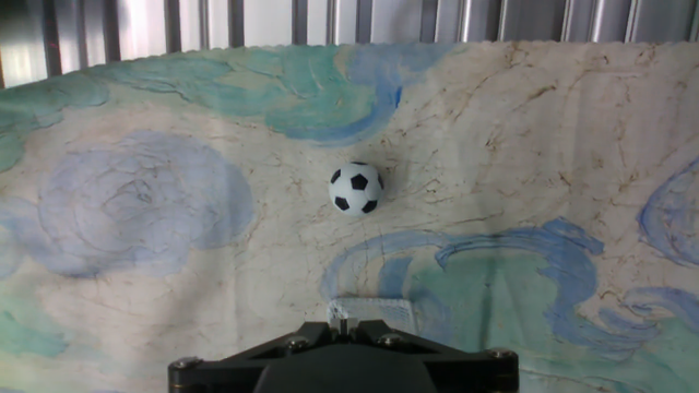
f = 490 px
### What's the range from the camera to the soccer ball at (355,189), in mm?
294mm

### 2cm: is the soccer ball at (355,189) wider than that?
Yes

